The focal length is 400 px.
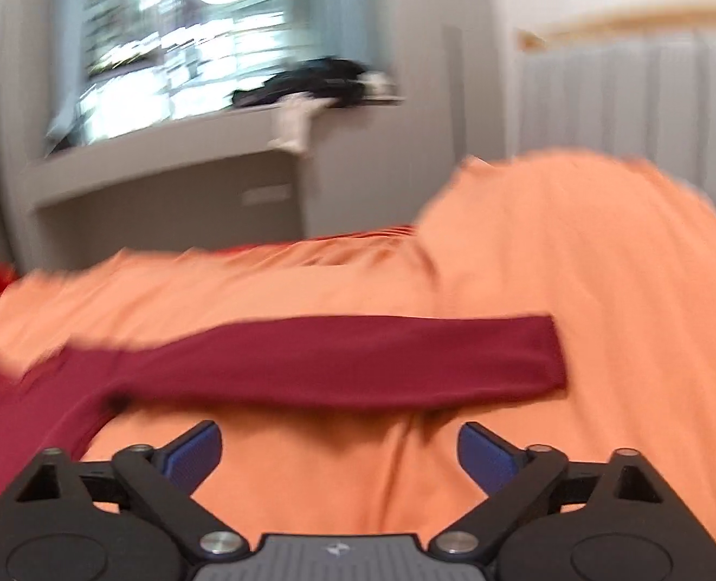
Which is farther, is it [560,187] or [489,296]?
[560,187]

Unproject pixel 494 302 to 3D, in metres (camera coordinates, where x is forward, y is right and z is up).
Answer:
(0.393, 0.138, -0.010)

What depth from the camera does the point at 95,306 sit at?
23.17 inches

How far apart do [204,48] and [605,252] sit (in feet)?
9.53

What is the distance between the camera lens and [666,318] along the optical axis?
277 mm

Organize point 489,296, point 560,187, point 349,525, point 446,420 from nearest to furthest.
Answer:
1. point 349,525
2. point 446,420
3. point 489,296
4. point 560,187

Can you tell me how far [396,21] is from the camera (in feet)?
4.93

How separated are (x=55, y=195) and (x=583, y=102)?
7.053ft

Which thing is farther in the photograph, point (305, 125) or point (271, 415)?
point (305, 125)

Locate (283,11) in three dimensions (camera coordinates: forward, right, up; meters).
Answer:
(2.301, -0.493, 1.995)

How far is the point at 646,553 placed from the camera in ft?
0.14

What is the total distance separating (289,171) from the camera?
220.1 centimetres

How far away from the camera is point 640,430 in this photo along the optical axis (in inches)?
8.98

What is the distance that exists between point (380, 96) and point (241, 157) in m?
0.89

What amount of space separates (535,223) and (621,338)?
0.719ft

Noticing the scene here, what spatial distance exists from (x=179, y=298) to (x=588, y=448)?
58.4cm

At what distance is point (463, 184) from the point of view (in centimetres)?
76.8

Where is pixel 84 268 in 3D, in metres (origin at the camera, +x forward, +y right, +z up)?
(2.008, -1.631, 0.169)

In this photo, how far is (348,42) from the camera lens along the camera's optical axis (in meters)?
1.92

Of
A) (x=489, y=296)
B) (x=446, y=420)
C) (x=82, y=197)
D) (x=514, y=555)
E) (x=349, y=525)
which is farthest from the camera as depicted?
(x=82, y=197)

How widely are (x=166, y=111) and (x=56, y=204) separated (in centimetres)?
85.1

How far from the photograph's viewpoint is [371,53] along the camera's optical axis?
6.358ft
